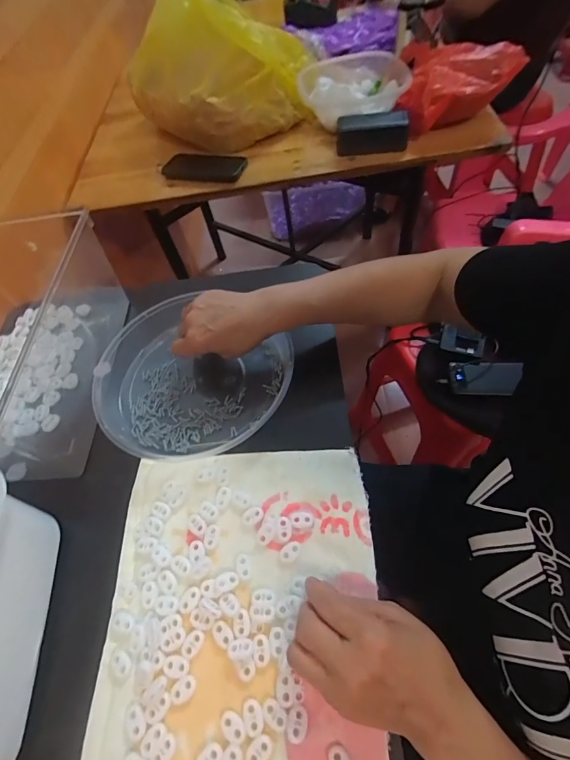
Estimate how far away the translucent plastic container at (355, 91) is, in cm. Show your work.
Opposite edges: (305, 105), (407, 66)
Actual size ≈ 22.0 cm
Apparent size = √((407 - 305)² + (105 - 66)²) = 109 px
Focal length ≈ 380 px
Distance = focal length · actual size / apparent size = 380 · 22.0 / 109 = 76.7 cm
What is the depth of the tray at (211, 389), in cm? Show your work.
Opposite edges: (93, 372), (293, 372)
Actual size ≈ 24.2 cm
Apparent size = 293 - 93 = 200 px
Distance = focal length · actual size / apparent size = 380 · 24.2 / 200 = 46.0 cm
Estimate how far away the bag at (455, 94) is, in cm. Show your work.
Opposite edges: (402, 60), (529, 60)
Actual size ≈ 23.7 cm
Apparent size = 529 - 402 = 127 px
Distance = focal length · actual size / apparent size = 380 · 23.7 / 127 = 70.9 cm
